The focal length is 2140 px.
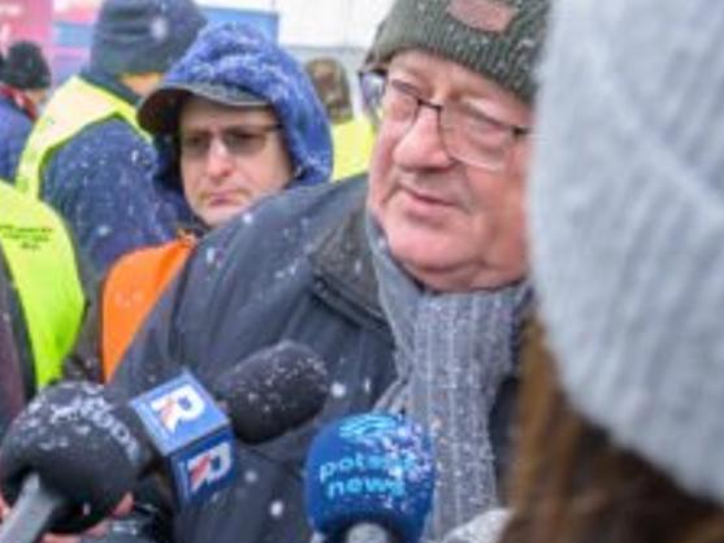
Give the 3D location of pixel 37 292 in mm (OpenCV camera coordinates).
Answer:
(-759, 50, 4979)

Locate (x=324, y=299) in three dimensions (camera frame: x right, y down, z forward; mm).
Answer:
(-49, 37, 2785)

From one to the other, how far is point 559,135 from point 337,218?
1.92 metres

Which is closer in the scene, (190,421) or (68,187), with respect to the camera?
(190,421)

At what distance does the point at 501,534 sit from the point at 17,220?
4.00 m

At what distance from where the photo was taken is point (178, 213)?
6094mm

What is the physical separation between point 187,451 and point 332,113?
238 inches

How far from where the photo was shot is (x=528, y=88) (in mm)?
2708

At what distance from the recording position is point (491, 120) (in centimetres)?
273

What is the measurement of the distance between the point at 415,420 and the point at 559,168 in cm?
160

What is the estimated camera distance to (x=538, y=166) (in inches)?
40.3

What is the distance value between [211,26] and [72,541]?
3047 millimetres

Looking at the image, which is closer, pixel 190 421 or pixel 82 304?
pixel 190 421

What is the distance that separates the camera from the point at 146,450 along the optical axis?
2.18m

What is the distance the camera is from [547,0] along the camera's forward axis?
270 cm

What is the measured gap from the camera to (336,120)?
27.1ft

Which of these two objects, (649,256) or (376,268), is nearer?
(649,256)

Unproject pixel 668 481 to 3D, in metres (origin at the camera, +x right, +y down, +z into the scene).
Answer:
(0.14, 0.10, 0.97)

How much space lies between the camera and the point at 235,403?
94.1 inches

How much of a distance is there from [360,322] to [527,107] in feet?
1.14

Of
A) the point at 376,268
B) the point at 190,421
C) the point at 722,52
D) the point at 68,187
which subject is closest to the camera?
the point at 722,52

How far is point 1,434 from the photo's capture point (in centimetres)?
375

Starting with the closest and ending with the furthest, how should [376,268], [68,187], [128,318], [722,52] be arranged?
[722,52] → [376,268] → [128,318] → [68,187]
